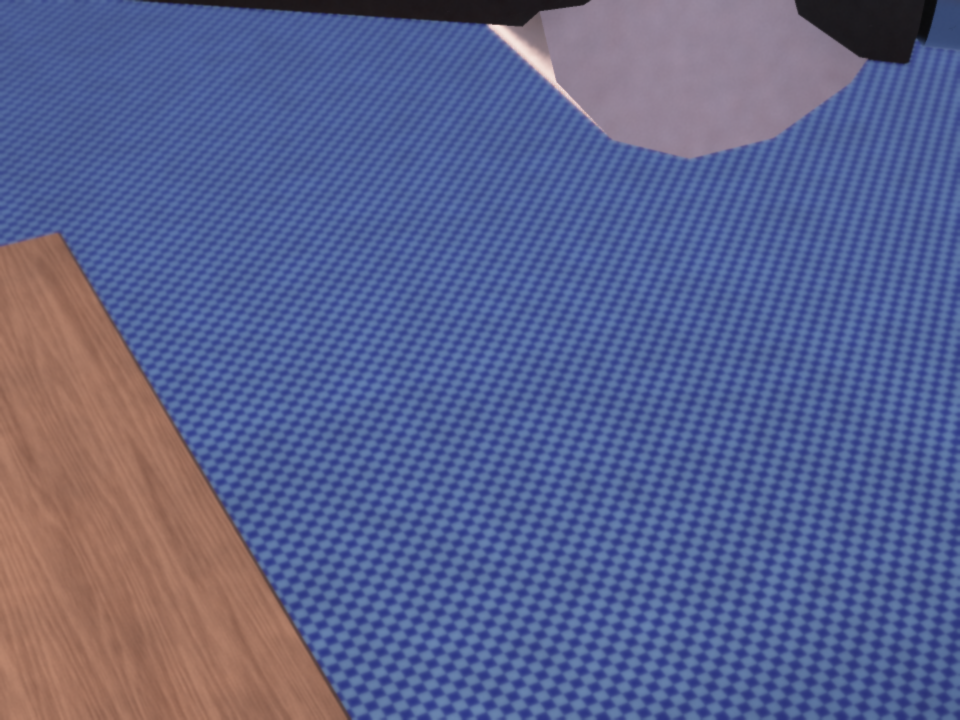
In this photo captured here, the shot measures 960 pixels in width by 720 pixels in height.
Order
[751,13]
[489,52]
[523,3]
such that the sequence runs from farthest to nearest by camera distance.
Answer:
[489,52], [751,13], [523,3]

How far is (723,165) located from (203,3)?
8.484 feet

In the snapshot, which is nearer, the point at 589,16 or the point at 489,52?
the point at 589,16

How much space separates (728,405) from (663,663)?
479 millimetres

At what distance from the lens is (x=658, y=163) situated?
2.84 metres

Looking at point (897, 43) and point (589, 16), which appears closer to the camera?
point (589, 16)

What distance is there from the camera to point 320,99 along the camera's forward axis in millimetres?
3037

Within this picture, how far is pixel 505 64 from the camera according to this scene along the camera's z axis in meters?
3.14

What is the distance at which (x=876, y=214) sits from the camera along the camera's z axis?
8.865 feet

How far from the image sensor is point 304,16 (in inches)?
130.45

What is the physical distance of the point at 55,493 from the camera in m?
0.69

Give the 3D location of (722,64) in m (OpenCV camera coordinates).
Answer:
(0.053, -0.065, 0.396)

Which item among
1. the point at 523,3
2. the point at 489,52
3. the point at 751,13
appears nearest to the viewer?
the point at 523,3

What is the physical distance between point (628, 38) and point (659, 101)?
1.8 cm

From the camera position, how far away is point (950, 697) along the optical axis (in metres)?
1.89

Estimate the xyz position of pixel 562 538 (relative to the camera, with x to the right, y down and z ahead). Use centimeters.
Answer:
(9.6, 20.7, 210.5)

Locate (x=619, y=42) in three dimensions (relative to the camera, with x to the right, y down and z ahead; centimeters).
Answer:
(2.9, -6.7, 38.1)

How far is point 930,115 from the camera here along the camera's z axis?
2960 mm

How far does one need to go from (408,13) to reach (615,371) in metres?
2.05

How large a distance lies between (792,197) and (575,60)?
95.19 inches

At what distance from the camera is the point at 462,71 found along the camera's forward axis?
3118 mm

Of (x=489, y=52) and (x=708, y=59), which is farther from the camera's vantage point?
(x=489, y=52)

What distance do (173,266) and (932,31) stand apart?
7.453 ft
